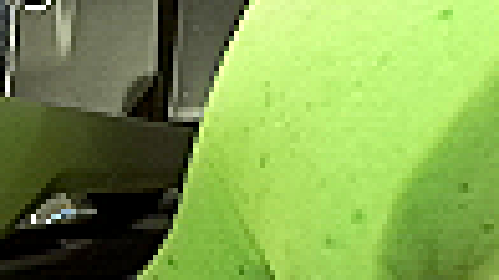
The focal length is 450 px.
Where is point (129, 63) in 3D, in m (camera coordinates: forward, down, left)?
(0.496, -0.086, 0.135)

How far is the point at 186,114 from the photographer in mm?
487

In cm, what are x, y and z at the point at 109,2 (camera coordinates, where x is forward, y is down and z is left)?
(51.7, -16.3, 16.6)

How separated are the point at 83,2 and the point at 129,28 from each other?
8.2 centimetres

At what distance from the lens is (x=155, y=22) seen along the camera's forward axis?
0.49 m

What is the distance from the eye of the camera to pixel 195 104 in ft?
1.60

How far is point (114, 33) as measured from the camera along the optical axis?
50.9cm

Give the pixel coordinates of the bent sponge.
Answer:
(424, 114)

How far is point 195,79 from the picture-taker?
495 mm

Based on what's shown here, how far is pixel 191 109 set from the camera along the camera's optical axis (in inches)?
19.28

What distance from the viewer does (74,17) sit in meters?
0.54

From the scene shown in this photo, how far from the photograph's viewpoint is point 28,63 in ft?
1.83
